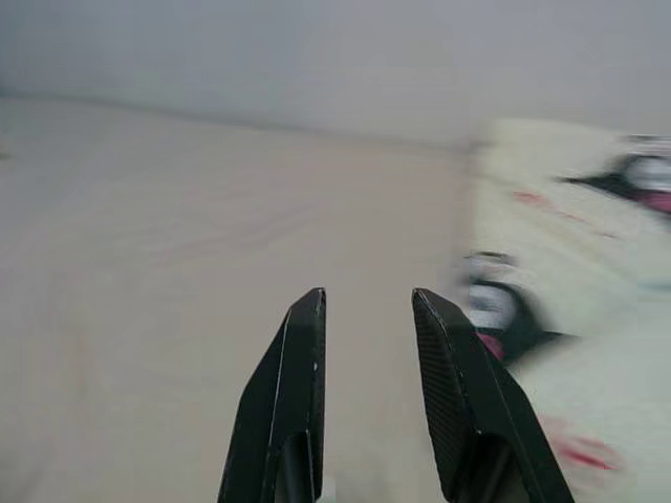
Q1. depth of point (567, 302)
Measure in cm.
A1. ~47.7 cm.

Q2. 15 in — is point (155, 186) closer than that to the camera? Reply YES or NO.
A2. NO.

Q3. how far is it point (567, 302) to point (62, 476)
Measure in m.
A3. ~0.536 m.

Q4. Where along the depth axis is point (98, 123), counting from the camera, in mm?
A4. ~987 mm.

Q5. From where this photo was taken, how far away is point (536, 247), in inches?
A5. ~21.8 in.

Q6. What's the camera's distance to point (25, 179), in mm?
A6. ~824 mm.

